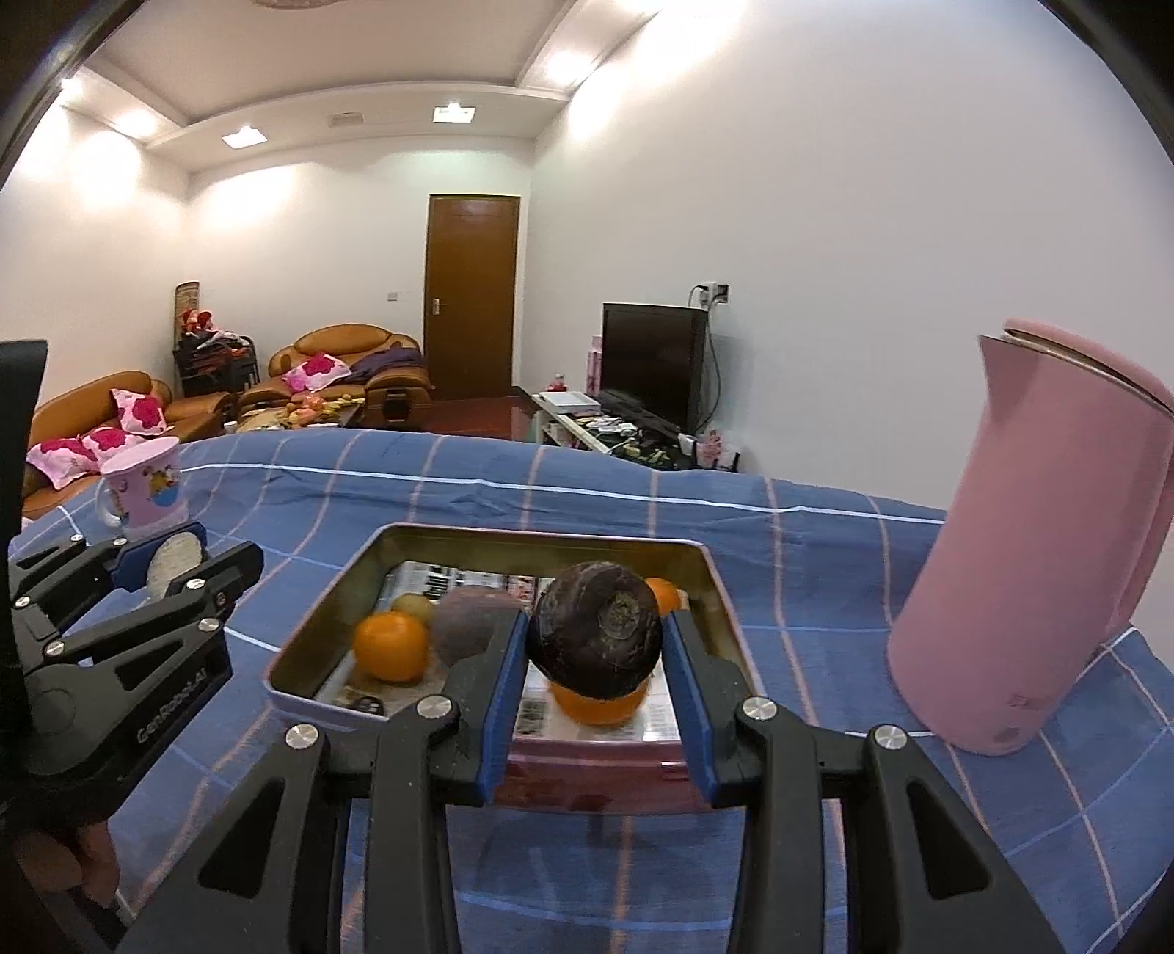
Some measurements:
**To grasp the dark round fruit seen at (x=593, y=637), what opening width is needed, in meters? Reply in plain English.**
Width-wise, the dark round fruit seen at (x=593, y=637) comes in at 0.03 meters.

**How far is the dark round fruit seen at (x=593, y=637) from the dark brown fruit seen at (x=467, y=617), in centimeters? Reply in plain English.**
The distance separating the dark round fruit seen at (x=593, y=637) and the dark brown fruit seen at (x=467, y=617) is roughly 10 centimeters.

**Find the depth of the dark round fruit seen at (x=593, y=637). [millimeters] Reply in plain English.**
The distance between the lens and the dark round fruit seen at (x=593, y=637) is 111 millimeters.

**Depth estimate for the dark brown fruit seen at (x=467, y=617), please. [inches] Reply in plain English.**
Looking through the camera, the dark brown fruit seen at (x=467, y=617) is about 8 inches away.

